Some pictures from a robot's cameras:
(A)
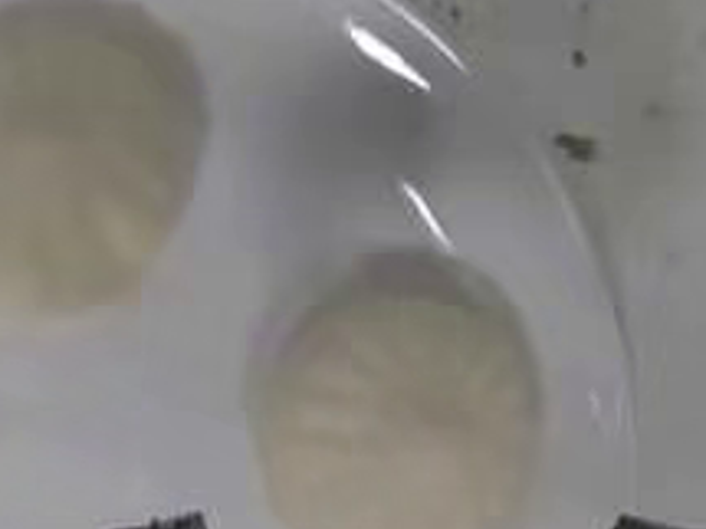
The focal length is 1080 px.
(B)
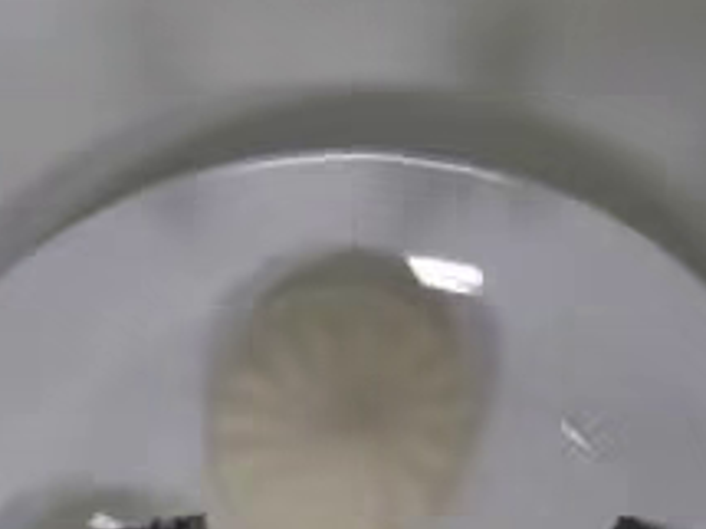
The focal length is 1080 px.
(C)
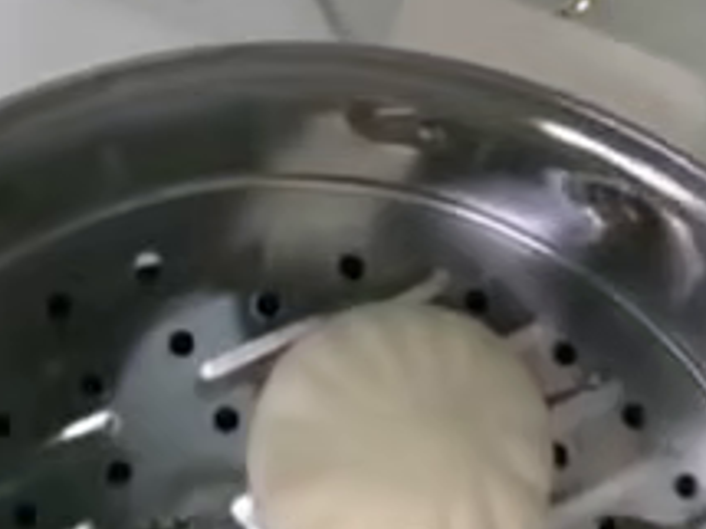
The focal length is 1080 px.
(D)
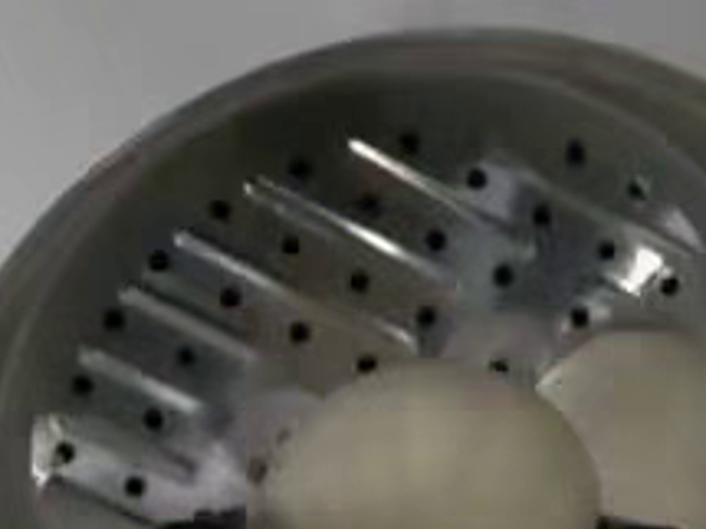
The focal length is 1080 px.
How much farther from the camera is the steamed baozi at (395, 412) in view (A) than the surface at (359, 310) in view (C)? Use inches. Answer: 2.4 in
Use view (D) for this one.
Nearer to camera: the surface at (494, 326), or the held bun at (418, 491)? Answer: the held bun at (418, 491)
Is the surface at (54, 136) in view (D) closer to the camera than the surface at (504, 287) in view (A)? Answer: no
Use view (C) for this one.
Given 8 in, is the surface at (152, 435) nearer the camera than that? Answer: no
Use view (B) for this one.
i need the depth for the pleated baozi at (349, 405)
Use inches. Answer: 12.9 in
